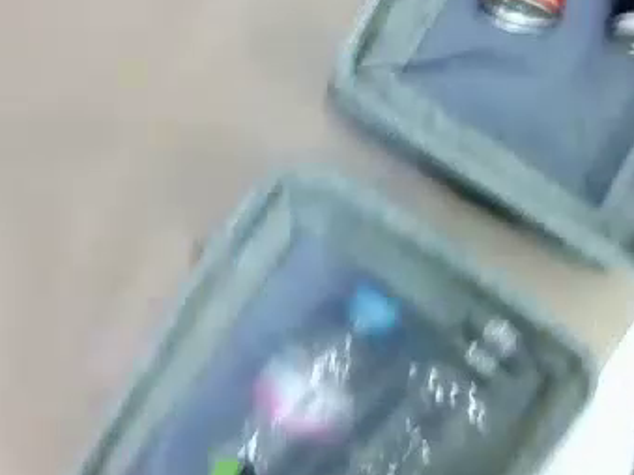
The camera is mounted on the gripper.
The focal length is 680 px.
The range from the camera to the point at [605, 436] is 568 mm.
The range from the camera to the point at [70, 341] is 446 mm.
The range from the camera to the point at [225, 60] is 438 mm.
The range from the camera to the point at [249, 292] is 426 mm.
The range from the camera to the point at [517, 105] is 421 mm.
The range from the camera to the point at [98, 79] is 444 mm.
